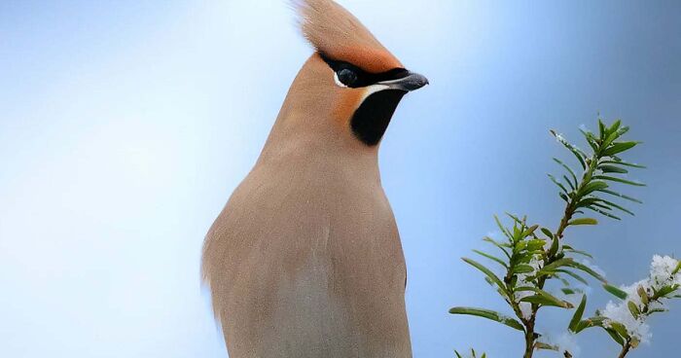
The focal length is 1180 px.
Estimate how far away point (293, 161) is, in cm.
39.7
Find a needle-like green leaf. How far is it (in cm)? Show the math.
Pixel: (488, 316)
Edges: (449, 309), (523, 328)
Apparent size = sqrt((523 - 449)**2 + (328 - 309)**2) = 76 px
True size ~ 2.2 cm
Distance = focal length * true size / apparent size = 1180 * 2.2 / 76 = 34.2 cm
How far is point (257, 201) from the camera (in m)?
0.39
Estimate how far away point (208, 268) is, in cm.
39.9
